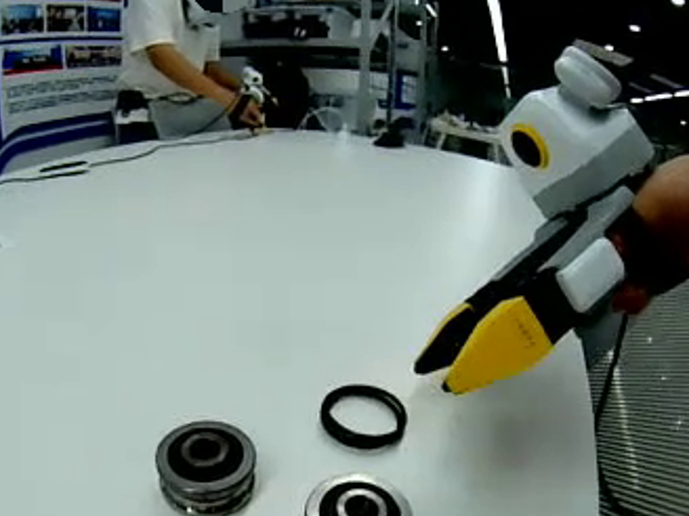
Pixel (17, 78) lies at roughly 68.8 in from the camera.
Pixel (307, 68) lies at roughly 112.5 in from the camera.
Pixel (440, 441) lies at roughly 8.5 in from the camera.
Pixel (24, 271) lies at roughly 13.8 in from the camera.
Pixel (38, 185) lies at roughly 28.5 in from the camera.
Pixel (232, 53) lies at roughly 107.0 in from the camera.
